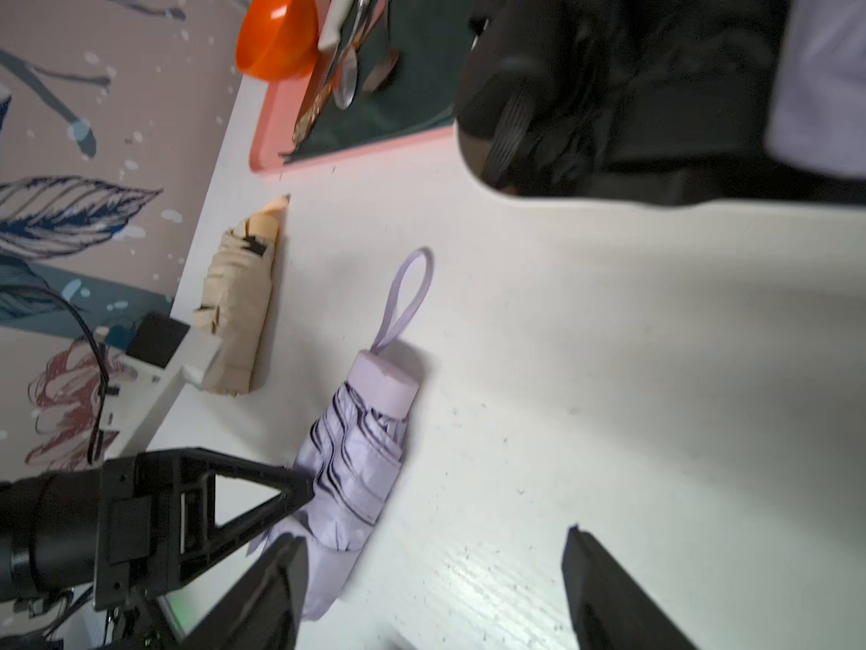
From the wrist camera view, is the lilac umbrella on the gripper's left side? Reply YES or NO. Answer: YES
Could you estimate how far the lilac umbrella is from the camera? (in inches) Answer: around 9.4 inches
